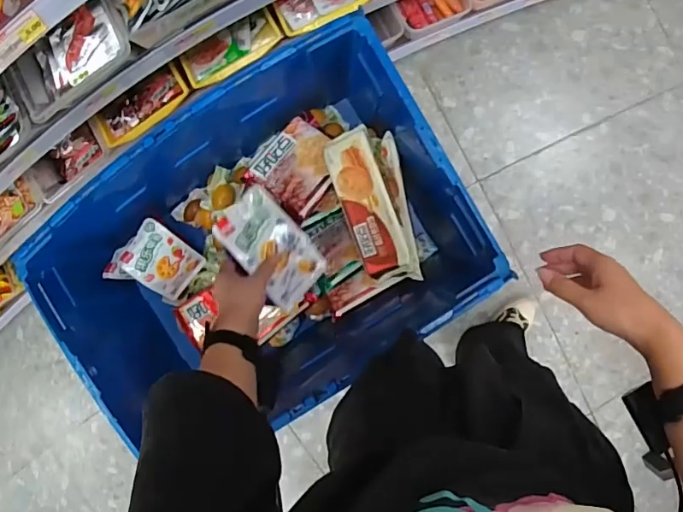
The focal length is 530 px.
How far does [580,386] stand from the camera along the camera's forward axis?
4.587ft

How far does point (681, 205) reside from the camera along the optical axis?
1330mm

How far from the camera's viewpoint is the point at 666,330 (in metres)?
0.383

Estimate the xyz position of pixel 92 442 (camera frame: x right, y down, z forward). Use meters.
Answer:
(-0.801, 0.530, 1.418)

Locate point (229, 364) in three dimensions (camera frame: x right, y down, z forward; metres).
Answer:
(-0.121, 0.110, 0.537)

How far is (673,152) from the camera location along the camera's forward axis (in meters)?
1.316

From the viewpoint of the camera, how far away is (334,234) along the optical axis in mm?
833

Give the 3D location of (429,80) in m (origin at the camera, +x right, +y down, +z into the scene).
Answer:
(0.218, -0.476, 1.349)

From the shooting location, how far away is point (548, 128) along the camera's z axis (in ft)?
4.380

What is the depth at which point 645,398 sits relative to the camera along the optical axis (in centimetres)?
40.8

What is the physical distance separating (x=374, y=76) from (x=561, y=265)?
1.186ft

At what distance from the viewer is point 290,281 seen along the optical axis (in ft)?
2.390

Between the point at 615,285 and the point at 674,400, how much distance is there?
11.9cm

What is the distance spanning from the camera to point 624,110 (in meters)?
1.306
